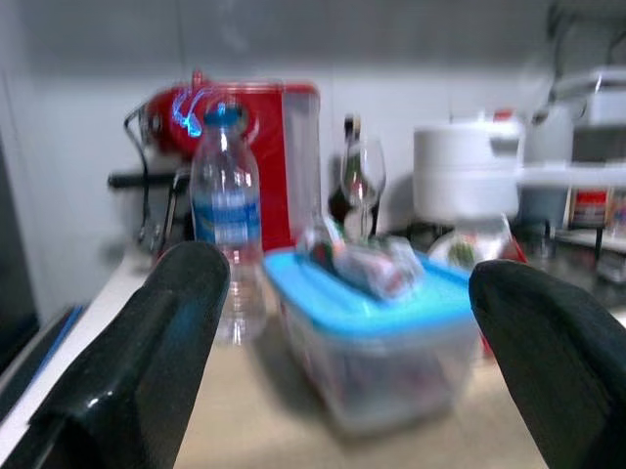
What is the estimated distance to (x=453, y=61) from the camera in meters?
0.842

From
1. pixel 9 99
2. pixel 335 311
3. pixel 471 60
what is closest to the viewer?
pixel 335 311

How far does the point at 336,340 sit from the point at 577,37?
103.1 centimetres

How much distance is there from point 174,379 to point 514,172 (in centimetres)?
69.5

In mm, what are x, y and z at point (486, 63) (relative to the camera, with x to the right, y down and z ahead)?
(367, -391, 858)

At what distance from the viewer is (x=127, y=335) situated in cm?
6.2

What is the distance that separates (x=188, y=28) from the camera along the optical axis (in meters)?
0.664

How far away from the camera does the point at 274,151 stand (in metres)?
0.561

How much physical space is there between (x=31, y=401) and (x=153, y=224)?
0.370 metres

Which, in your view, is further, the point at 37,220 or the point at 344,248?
the point at 37,220

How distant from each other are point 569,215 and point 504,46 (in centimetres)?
39.4

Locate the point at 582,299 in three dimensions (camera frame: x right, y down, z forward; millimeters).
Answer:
(48, 10, 72)

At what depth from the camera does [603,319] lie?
0.218 feet

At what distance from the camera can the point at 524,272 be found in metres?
0.088

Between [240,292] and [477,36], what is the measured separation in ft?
2.614

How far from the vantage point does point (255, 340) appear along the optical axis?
377 millimetres

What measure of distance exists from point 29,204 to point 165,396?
722 mm

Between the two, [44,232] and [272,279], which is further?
[44,232]

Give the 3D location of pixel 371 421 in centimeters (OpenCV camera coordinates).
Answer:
(3.4, 11.6, 25.8)

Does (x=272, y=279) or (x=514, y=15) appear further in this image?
(x=514, y=15)

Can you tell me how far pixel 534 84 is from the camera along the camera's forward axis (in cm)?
89.7

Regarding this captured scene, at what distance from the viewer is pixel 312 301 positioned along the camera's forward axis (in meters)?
0.257

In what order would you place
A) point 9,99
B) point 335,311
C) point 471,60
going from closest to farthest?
point 335,311
point 9,99
point 471,60
